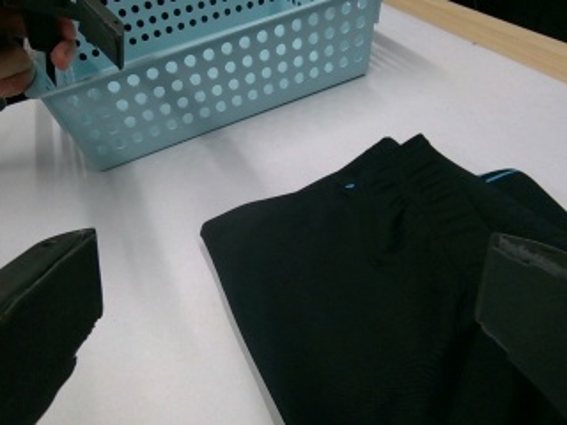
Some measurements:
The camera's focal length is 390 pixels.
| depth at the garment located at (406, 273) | 21 cm. |
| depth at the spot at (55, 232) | 27 cm. |
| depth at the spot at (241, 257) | 23 cm. |
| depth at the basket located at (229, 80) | 31 cm. |
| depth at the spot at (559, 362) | 8 cm. |
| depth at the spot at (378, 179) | 24 cm. |
